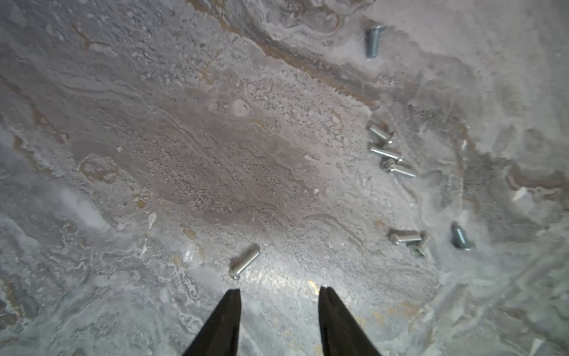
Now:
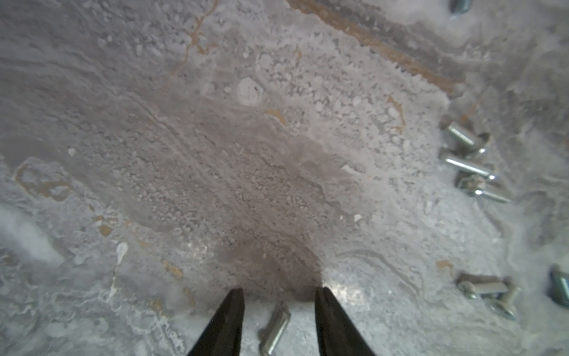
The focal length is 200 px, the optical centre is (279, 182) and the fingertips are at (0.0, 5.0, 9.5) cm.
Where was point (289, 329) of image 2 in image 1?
[272, 274]
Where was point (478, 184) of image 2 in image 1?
[391, 165]
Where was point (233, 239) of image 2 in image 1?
[231, 208]
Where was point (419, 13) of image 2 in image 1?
[347, 57]
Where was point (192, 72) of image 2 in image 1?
[202, 95]
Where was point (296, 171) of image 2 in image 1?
[273, 159]
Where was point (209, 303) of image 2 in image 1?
[215, 256]
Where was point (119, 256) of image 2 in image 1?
[150, 222]
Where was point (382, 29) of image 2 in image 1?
[324, 67]
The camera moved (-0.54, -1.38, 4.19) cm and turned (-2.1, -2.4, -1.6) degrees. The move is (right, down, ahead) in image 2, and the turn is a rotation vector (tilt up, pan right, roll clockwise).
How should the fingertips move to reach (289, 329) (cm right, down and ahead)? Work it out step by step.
Same point in image 1: (272, 274)
Lens distortion: small
Without the rotation = (272, 274) rotated by (2.1, 2.4, 1.6) degrees = (278, 265)
Parallax in y = 265 - 329 = -64 px
Pixels from centre = 265 - 182 = 83 px
Depth = (focal length · move down - pixels from centre · move ahead) / parallax = (200 · (-1.38) - 83 · 4.19) / (-64) = (-276 - 347.77) / (-64) = -623.77 / (-64) = 9.7 cm
Right of the camera ≈ 0.5 cm
Down from the camera ≈ 6.7 cm
Offset = (right, down, depth) - fingertips = (0.5, 6.7, 9.7) - (0.0, 5.0, 9.5) = (0.5, 1.7, 0.2) cm
Is that point where the fingertips would close? maybe
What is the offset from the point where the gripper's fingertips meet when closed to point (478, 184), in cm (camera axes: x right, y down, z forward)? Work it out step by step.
Same point in image 1: (391, 165)
Lens distortion: small
Without the rotation = (391, 165) rotated by (2.1, 2.4, 1.6) degrees = (403, 160)
Parallax in x = 403 - 478 = -75 px
Pixels from centre = 403 - 279 = 124 px
Depth = (focal length · move right - pixels from centre · move ahead) / parallax = (200 · (-0.54) - 124 · 4.19) / (-75) = (-108 - 519.56) / (-75) = -627.56 / (-75) = 8.4 cm
Right of the camera = (x - centre x) · depth / focal length = (478 - 279) · 8.4 / 200 = 8.4 cm
Down from the camera = (y - centre y) · depth / focal length = (184 - 182) · 8.4 / 200 = 0.1 cm
Offset = (right, down, depth) - fingertips = (8.4, 0.1, 8.4) - (0.0, 5.0, 9.5) = (8.4, -4.9, -1.1) cm
Is that point where the fingertips would close? no
